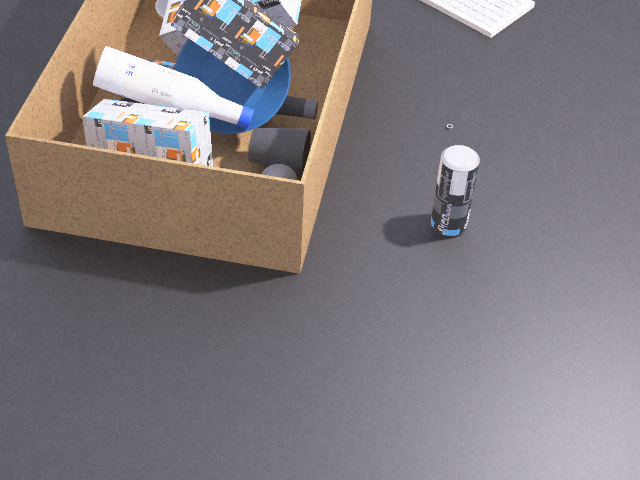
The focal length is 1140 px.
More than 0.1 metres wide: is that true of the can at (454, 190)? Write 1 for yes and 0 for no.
0
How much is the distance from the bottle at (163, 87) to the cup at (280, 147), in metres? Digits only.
0.19
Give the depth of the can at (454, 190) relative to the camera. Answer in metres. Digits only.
1.57
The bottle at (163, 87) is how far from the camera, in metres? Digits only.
1.63
